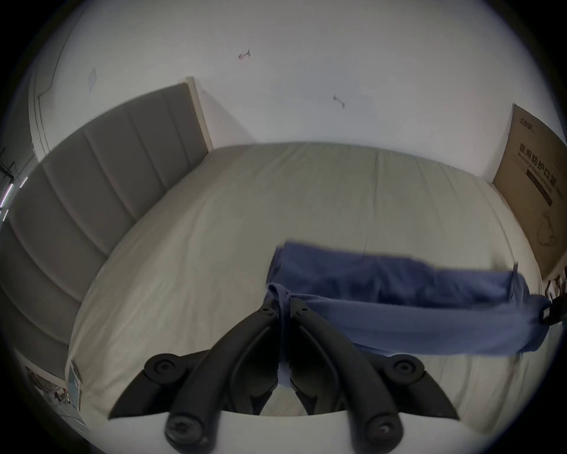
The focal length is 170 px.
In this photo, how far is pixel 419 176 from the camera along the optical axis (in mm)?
378

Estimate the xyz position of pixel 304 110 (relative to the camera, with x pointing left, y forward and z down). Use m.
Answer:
(-0.077, 0.524, -0.439)

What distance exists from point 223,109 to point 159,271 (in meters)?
0.669

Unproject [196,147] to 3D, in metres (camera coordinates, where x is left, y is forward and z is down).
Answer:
(0.368, 0.596, -0.339)

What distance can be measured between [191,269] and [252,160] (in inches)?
15.69

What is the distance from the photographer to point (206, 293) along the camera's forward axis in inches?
8.56

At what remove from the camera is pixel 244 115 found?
22.93 inches

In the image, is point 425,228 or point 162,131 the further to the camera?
point 162,131

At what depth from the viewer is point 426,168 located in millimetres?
416

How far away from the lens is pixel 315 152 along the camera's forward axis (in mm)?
510

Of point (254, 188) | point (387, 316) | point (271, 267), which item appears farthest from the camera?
point (254, 188)

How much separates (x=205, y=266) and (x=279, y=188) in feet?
0.763

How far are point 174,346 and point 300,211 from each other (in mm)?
308

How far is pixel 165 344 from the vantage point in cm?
16.0

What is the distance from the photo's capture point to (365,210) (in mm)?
300

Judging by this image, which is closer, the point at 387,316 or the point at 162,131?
the point at 387,316

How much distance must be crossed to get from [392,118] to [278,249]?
625 mm

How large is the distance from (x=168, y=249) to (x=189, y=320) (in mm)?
162

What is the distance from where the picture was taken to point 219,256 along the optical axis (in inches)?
10.32

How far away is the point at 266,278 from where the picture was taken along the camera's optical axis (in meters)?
0.227

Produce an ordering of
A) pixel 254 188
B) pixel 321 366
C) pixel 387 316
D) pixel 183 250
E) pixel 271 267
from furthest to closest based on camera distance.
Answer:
pixel 254 188, pixel 183 250, pixel 271 267, pixel 387 316, pixel 321 366

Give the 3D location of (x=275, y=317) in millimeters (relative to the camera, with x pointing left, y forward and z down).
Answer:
(5, 81, 47)

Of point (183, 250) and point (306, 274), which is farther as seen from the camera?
point (183, 250)
